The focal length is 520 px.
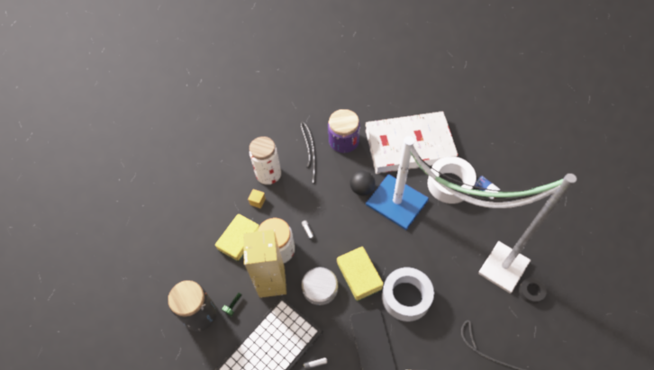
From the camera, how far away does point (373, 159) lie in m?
1.43

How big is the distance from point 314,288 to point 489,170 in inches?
22.92

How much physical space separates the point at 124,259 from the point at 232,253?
0.28 meters

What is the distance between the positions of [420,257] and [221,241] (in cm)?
49.9

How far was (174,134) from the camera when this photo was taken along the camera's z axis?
1.50 m

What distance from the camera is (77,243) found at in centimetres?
132.8

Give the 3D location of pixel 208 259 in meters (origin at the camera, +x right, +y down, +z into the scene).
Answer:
(-0.300, 0.189, 1.296)

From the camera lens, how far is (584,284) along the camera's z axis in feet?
4.07

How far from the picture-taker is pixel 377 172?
141.1 cm

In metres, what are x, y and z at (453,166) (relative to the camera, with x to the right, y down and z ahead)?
(0.336, -0.050, 1.378)

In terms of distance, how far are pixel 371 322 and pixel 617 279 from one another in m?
0.60

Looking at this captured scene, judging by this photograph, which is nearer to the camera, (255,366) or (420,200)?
(255,366)

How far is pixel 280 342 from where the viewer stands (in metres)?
1.17

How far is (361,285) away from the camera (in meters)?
1.21

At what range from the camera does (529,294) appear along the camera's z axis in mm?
1212
